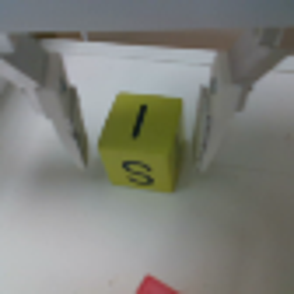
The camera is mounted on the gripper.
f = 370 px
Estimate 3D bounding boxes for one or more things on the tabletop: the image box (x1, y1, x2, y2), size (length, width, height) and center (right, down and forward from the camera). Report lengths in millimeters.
- yellow letter cube: [98, 94, 182, 192]; [35, 34, 36]; [0, -1, 186] mm

